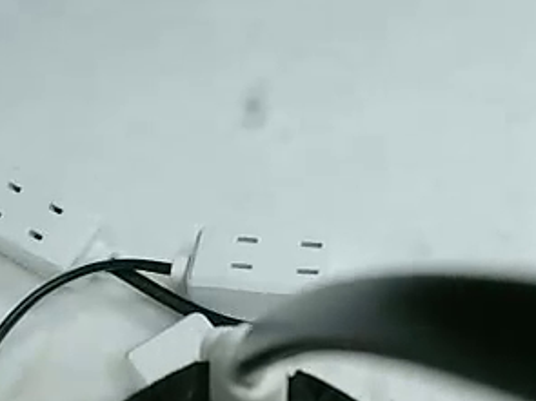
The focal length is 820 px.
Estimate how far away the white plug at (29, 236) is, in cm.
30.5
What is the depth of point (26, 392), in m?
0.273
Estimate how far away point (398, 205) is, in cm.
30.5
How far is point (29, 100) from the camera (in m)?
0.376
